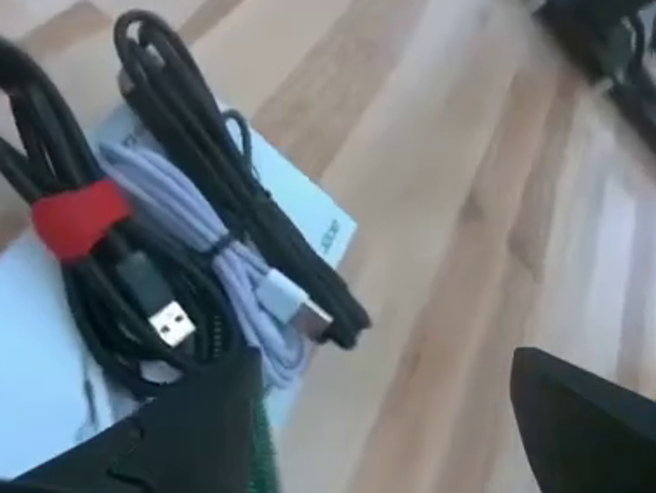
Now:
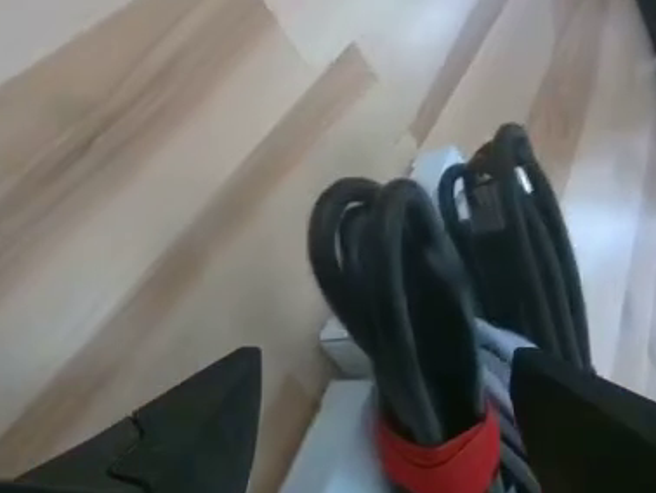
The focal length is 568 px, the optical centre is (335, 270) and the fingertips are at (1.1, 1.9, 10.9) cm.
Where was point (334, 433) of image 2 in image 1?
[23, 238]
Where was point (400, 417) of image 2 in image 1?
[21, 192]
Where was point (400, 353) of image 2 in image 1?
out of view
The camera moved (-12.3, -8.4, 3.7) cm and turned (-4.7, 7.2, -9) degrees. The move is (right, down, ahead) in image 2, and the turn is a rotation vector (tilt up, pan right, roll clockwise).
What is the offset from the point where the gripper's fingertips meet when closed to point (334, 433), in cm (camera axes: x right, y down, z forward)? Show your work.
Match in image 1: (23, 238)
Lens distortion: small
With the camera's turn undone = (23, 238) rotated by (4.7, -7.2, 9) degrees = (-68, 127)
Disparity in x = -68 − 334 = -402 px
Pixels from centre = -68 − 335 = -403 px
Depth = (focal length × move right − pixels from centre × move ahead) ÷ disparity = (568 × (-12.3) − (-403) × 3.7) ÷ (-402) = (-6986.4 − (-1491.1)) ÷ (-402) = -5495.3 ÷ (-402) = 13.7 cm
Right of the camera = (x − centre x) × depth ÷ focal length = (334 − 335) × 13.7 ÷ 568 = 0.0 cm
Down from the camera = (y − centre y) × depth ÷ focal length = (433 − 270) × 13.7 ÷ 568 = 3.9 cm
From the fingertips = (right, down, depth) − fingertips = (0.0, 3.9, 13.7) − (1.1, 1.9, 10.9) = (-1.1, 2.0, 2.8) cm
Would the fingertips close on that exact spot? no
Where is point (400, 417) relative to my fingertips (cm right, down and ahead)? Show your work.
Match in image 1: (21, 192)
Lens distortion: small
With the camera's turn undone = (21, 192) rotated by (4.7, -7.2, 9) degrees = (-65, 76)
Disparity in x = -65 − 400 = -465 px
Pixels from centre = -65 − 335 = -400 px
Depth = (focal length × move right − pixels from centre × move ahead) ÷ disparity = (568 × (-12.3) − (-400) × 3.7) ÷ (-465) = (-6986.4 − (-1480)) ÷ (-465) = -5506.4 ÷ (-465) = 11.8 cm
Right of the camera = (x − centre x) × depth ÷ focal length = (400 − 335) × 11.8 ÷ 568 = 1.4 cm
Down from the camera = (y − centre y) × depth ÷ focal length = (417 − 270) × 11.8 ÷ 568 = 3.1 cm
From the fingertips = (right, down, depth) − fingertips = (1.4, 3.1, 11.8) − (1.1, 1.9, 10.9) = (0.3, 1.2, 0.9) cm
Would the fingertips close on that exact spot? maybe
